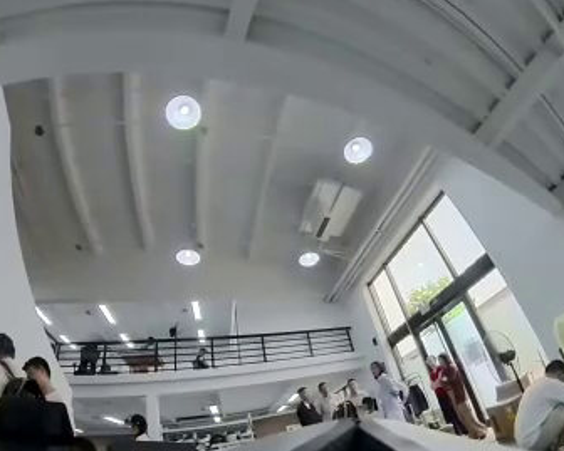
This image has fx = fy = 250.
Please tell me the depth of the spot at (333, 156) as seen from the camera.
Somewhere near 5.18 meters.
depth of the balcony railing seen at (198, 352)
Around 5.33 meters.
Which of these is closer to the viewer: the spot at (494, 322) or the spot at (418, 237)?
The spot at (494, 322) is nearer the lens.
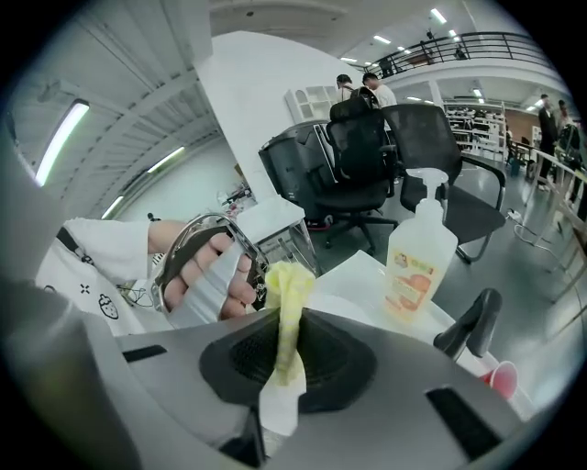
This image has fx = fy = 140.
Please tell me the depth of the spot at (219, 274) as seen from the camera.
Somewhere near 0.09 meters.
depth of the spot at (183, 178)
Around 3.04 meters.
Which of these is closer to the viewer: the bottle seen at (420, 262) or the spot at (349, 266)?
The bottle seen at (420, 262) is nearer the lens.
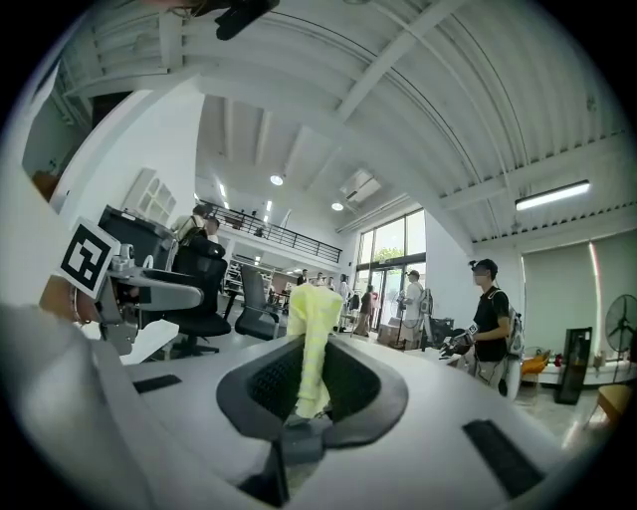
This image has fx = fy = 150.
Please tell me the depth of the spot at (272, 132) as seen from the camera.
Somewhere near 4.29 meters.
depth of the spot at (216, 202)
Around 5.41 meters.
Which of these is closer to the viewer: the spot at (398, 318) or the spot at (250, 200)?
The spot at (398, 318) is nearer the lens.
